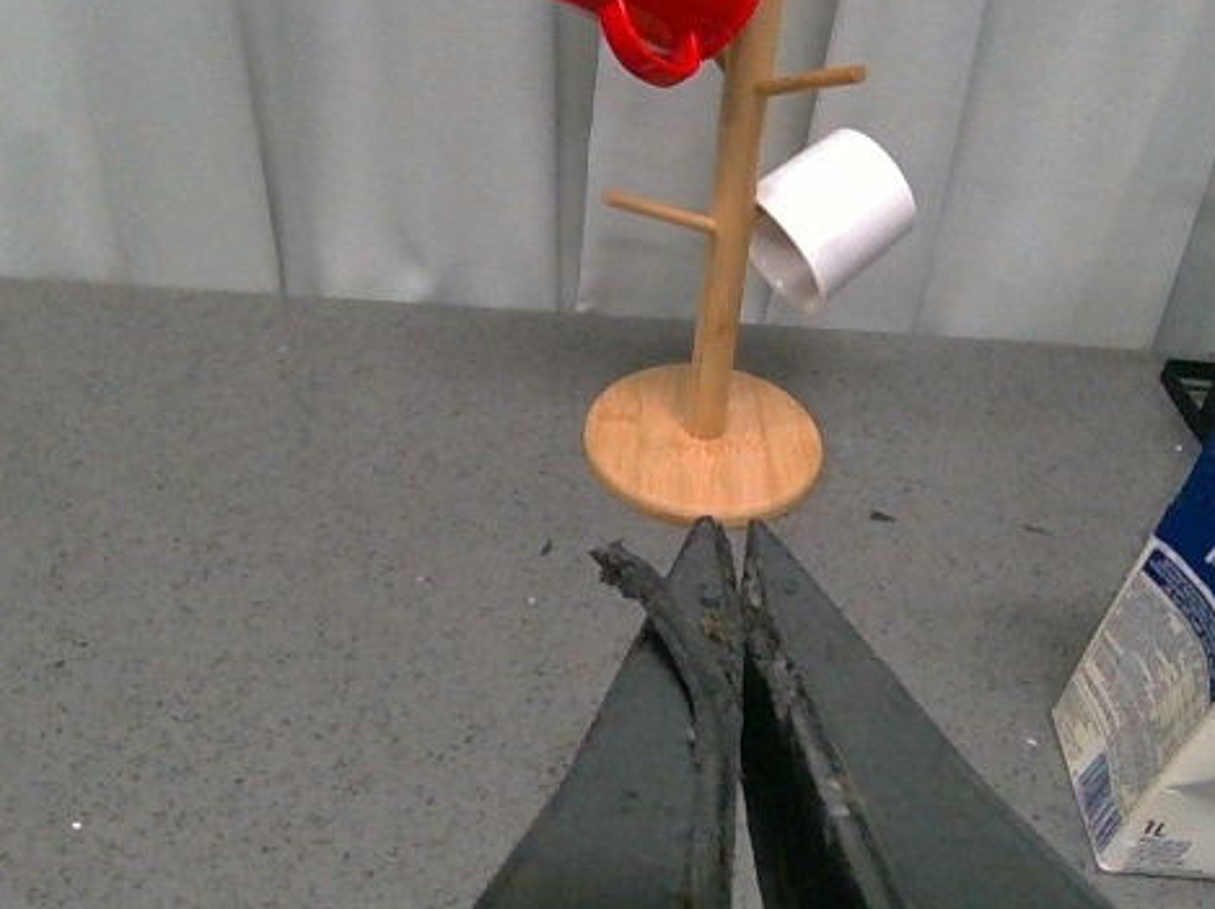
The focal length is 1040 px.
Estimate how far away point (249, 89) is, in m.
0.624
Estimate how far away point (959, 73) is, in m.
0.593
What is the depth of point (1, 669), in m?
0.426
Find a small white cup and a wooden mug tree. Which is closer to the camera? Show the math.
Small white cup: at (838, 205), depth ~ 49.1 cm
Wooden mug tree: at (692, 438), depth ~ 56.7 cm
Depths: 49.1 < 56.7
Closer: small white cup
